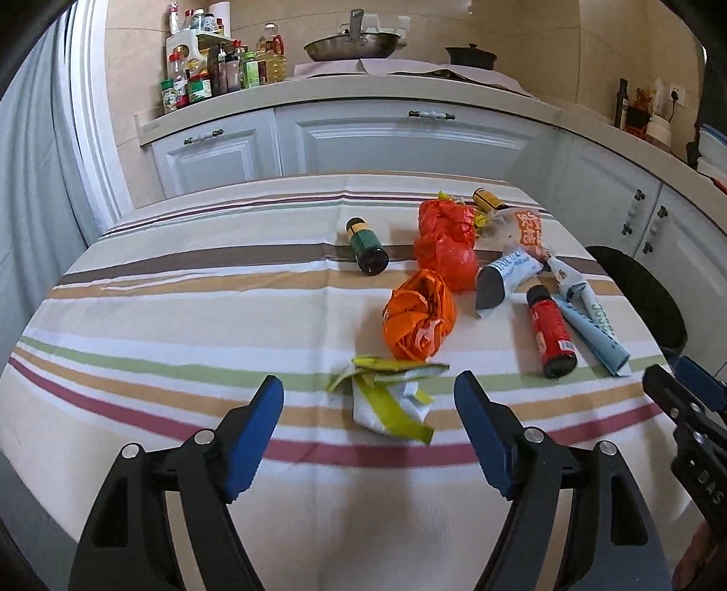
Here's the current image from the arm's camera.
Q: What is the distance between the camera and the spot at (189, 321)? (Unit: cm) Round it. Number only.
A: 19
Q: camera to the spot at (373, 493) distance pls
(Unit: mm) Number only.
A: 103
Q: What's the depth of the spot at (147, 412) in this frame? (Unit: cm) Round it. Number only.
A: 13
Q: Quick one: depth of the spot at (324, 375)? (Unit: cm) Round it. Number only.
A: 15
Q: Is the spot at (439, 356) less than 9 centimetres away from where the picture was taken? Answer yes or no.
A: no
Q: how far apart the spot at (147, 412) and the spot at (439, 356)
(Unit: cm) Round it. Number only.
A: 19
